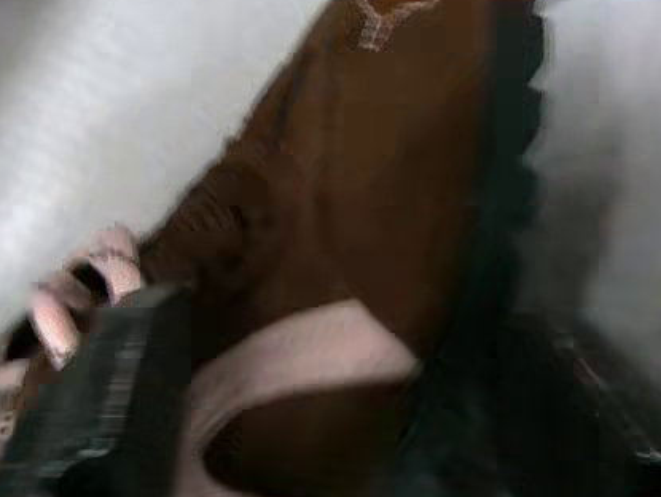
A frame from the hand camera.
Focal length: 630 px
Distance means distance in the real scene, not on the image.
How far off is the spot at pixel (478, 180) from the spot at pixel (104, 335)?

Roughly 6.2 cm.

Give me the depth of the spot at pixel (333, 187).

Roughly 10.7 cm from the viewpoint.

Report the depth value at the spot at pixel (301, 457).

The camera is 9.8 cm from the spot at pixel (301, 457).

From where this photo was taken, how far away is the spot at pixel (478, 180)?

10.3 cm, roughly.

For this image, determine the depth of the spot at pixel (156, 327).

9.2 cm, roughly.

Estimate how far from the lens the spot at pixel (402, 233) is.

10.2 cm from the camera.

